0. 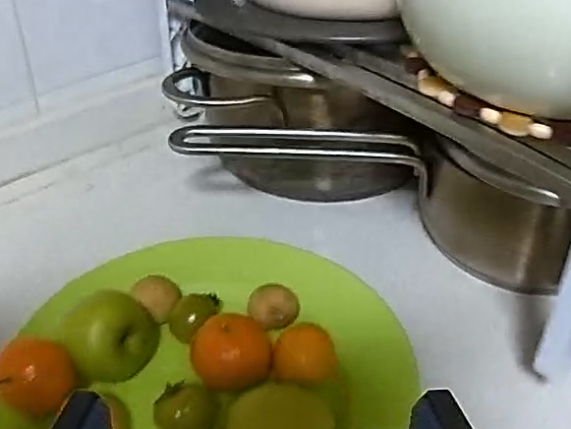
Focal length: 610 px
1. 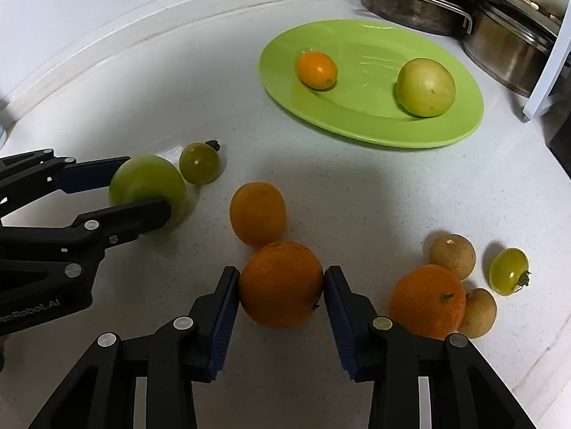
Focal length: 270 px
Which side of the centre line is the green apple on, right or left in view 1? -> right
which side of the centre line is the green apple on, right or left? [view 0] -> left
